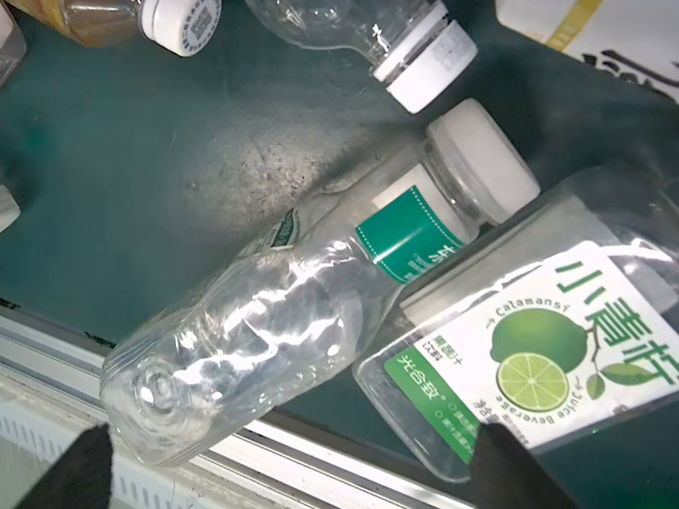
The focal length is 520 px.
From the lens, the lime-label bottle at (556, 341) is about 19 centimeters away.
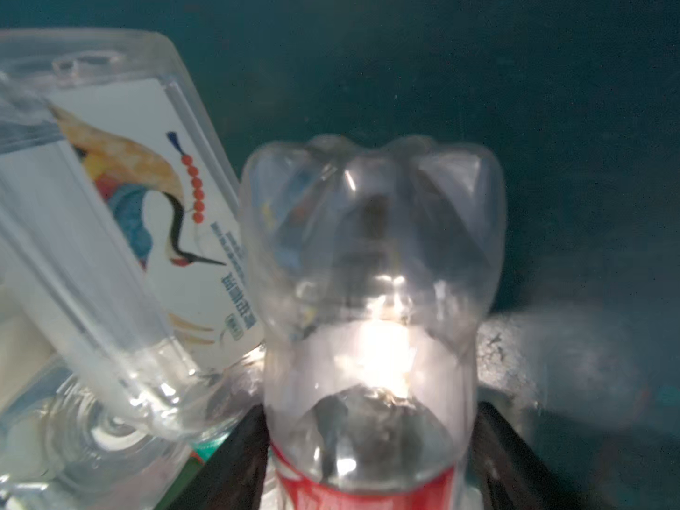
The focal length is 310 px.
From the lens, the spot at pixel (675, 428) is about 10 centimeters away.
